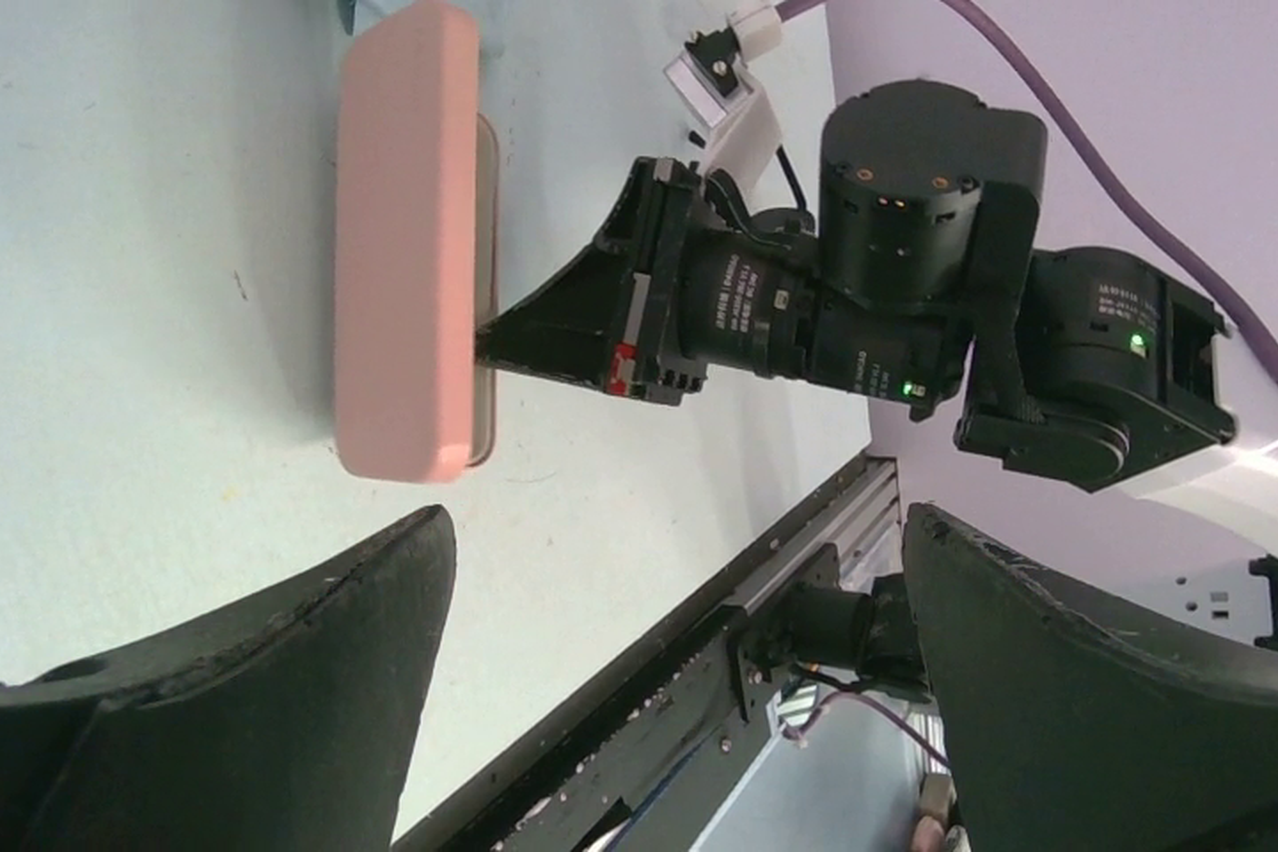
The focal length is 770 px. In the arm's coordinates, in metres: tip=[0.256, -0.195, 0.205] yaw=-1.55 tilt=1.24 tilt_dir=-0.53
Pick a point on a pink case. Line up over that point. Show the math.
Pink case: pixel (407, 125)
Going straight down, the gripper lands at: (192, 503)
Offset right in the image ~ 0.029 m
Offset up in the image ~ 0.122 m
Image right, in the arm's axes = (cos(yaw), sin(yaw)) = (cos(-1.55), sin(-1.55)) = (0.021, -1.000)
Image up, in the arm's axes = (-sin(yaw), cos(yaw)) = (1.000, 0.021)
Move = offset right * image right + offset up * image up = 0.029 * (0.021, -1.000) + 0.122 * (1.000, 0.021) = (0.123, -0.026) m
Goal = tip + move = (0.256, -0.195) + (0.123, -0.026) = (0.379, -0.221) m
Distance to move = sqrt(0.123**2 + (-0.026)**2) = 0.126 m
Lined up before moving (within 0.02 m)? 0.126 >= 0.02, so no
